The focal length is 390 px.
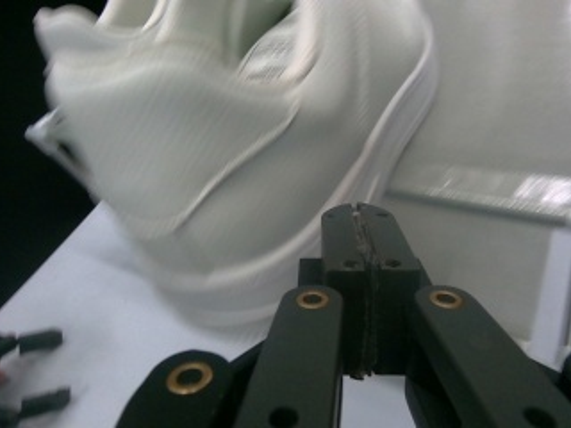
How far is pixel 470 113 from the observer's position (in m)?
0.204

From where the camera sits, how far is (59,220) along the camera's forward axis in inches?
46.32

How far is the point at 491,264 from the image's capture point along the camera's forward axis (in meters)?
0.334

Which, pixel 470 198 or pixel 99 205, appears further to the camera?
pixel 99 205

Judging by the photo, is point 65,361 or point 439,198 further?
point 65,361

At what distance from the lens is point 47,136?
1.273 ft

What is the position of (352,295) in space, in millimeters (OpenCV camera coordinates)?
(14, 17, 79)

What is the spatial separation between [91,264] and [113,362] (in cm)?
16.5

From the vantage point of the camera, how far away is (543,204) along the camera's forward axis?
156mm

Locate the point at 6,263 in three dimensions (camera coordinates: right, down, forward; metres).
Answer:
(-0.746, 0.132, 1.106)

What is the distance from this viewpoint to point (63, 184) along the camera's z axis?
3.797 ft

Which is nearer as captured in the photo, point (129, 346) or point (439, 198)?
point (439, 198)

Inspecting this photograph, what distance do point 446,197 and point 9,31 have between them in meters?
1.133

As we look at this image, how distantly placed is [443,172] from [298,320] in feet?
0.484

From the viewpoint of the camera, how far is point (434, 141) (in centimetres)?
20.1

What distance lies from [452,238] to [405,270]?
321mm

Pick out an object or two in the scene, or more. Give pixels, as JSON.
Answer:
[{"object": "blurred sneaker", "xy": [238, 134]}]

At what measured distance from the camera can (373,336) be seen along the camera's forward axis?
0.259 feet
